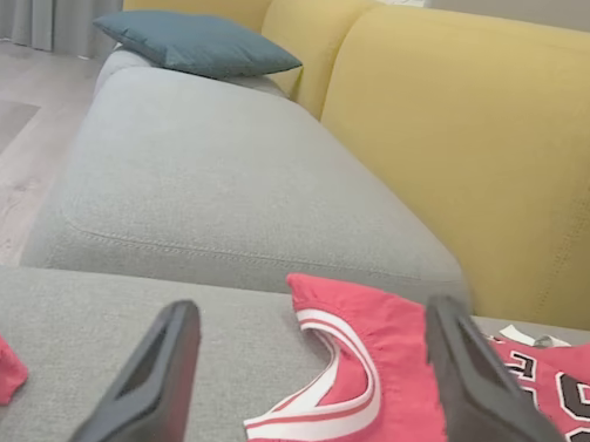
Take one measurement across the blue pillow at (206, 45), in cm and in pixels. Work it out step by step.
True size: about 62.7 cm
Edge pixels: (97, 27), (299, 61)
Apparent size = sqrt((299 - 97)^2 + (61 - 27)^2) = 205 px
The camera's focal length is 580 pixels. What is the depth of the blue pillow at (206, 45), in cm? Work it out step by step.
Distance from the camera = focal length * true size / apparent size = 580 * 62.7 / 205 = 177.4 cm
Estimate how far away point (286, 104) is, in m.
1.556
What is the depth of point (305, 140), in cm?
115.9
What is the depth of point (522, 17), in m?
1.370
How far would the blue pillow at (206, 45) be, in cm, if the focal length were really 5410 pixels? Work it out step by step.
Distance from the camera = focal length * true size / apparent size = 5410 * 62.7 / 205 = 1654.7 cm
